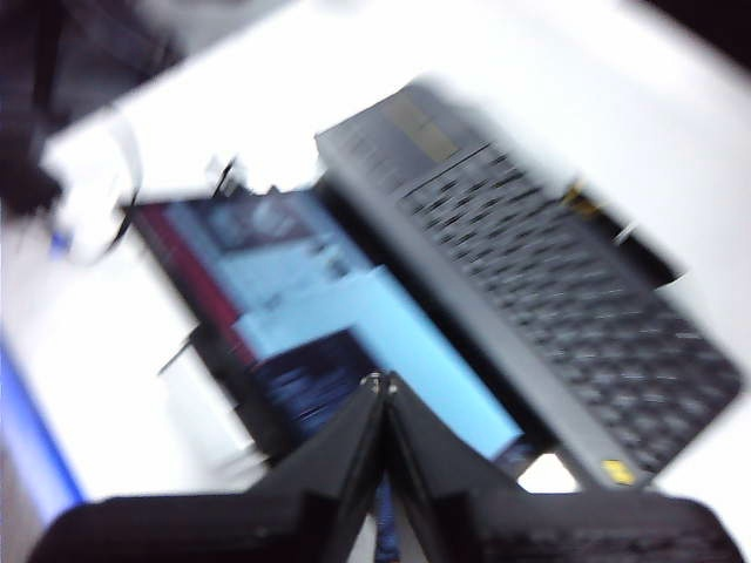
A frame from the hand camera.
Operator: Would a move to the left bring the gripper in line with the laptop seen at (471, 294)? Return a boolean.
Robot: False
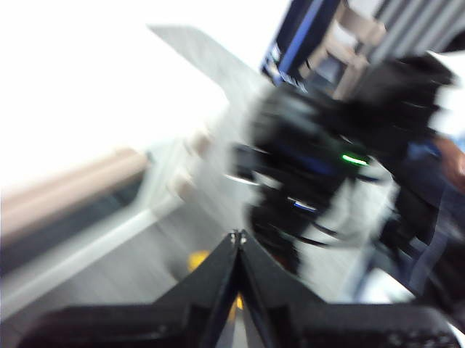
Operator: Would a move to the left bring the gripper in line with the oven seen at (81, 196)? Return a boolean.
Robot: True
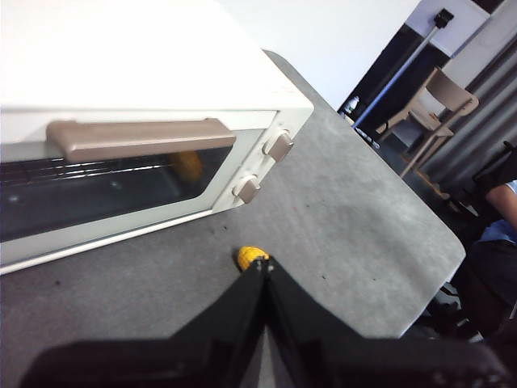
Operator: Would a move to the left bring the gripper in line with the oven seen at (121, 98)? Return a boolean.
Robot: True
